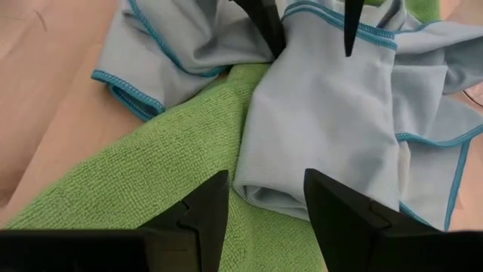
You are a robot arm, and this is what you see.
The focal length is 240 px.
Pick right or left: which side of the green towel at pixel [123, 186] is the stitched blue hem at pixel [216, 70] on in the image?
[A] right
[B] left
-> [A] right
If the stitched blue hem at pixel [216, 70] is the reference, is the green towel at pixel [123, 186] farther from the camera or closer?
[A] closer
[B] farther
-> [A] closer
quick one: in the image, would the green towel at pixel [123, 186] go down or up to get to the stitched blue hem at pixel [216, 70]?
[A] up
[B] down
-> [A] up
